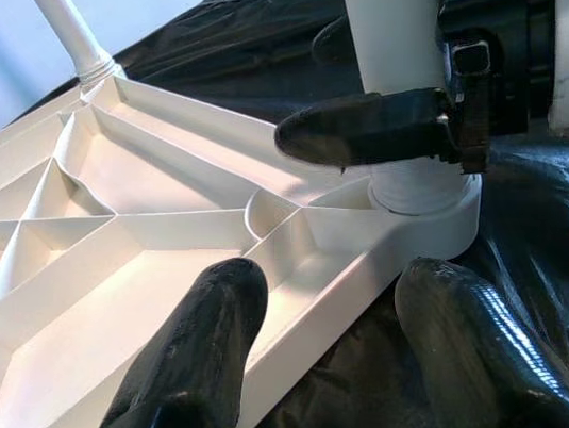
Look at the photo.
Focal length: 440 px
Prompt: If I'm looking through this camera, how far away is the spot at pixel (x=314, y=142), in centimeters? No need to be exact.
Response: 16 cm.

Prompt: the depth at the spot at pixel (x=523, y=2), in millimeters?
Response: It's 126 mm away.

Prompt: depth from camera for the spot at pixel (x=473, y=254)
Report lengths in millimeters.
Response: I'd estimate 204 mm.

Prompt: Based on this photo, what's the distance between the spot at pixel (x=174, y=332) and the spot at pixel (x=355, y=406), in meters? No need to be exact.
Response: ~0.12 m

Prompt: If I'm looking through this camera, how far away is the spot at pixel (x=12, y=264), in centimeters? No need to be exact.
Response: The depth is 26 cm.

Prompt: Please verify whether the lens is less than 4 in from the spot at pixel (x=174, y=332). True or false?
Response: true

